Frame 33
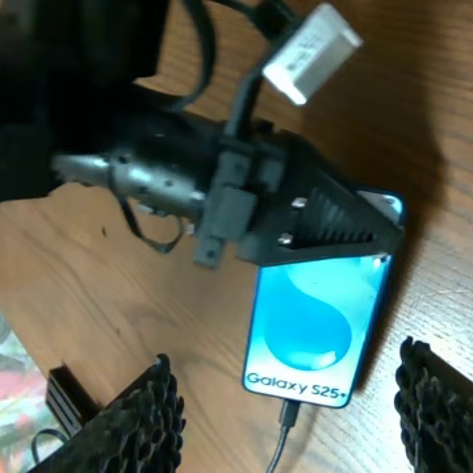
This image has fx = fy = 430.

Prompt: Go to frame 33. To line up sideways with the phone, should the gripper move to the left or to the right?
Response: right

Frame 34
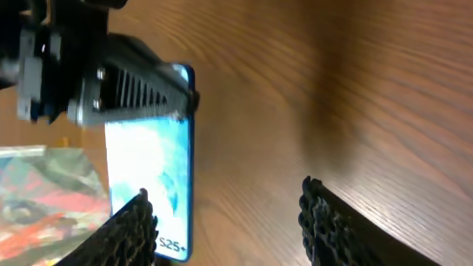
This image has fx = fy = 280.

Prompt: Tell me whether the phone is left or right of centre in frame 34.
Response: left

